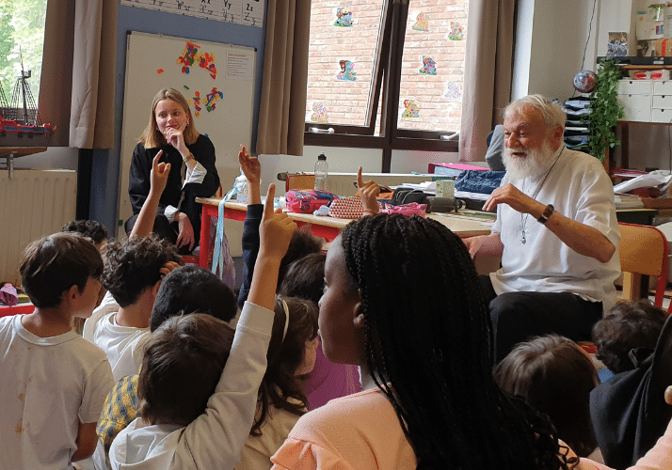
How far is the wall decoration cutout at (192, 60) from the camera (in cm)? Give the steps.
Opposite edges: (177, 58), (216, 77)
Actual span ≈ 25.8 cm
Span in pixels = √((216 - 177)² + (77 - 58)²) = 43 px
Focal length ≈ 760 px
Depth = focal length × actual span / span in pixels = 760 × 25.8 / 43 = 456.0 cm
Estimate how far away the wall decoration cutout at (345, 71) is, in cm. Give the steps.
Opposite edges: (346, 60), (346, 80)
Actual span ≈ 15.2 cm
Span in pixels = 80 - 60 = 20 px
Depth = focal length × actual span / span in pixels = 760 × 15.2 / 20 = 577.6 cm
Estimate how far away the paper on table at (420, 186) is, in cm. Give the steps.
Opposite edges: (397, 186), (435, 190)
Actual span ≈ 19.2 cm
Span in pixels = √((435 - 397)² + (190 - 186)²) = 38 px
Depth = focal length × actual span / span in pixels = 760 × 19.2 / 38 = 384.0 cm
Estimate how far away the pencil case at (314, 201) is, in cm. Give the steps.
Opposite edges: (286, 197), (337, 197)
Actual span ≈ 21.7 cm
Span in pixels = 337 - 286 = 51 px
Depth = focal length × actual span / span in pixels = 760 × 21.7 / 51 = 323.4 cm
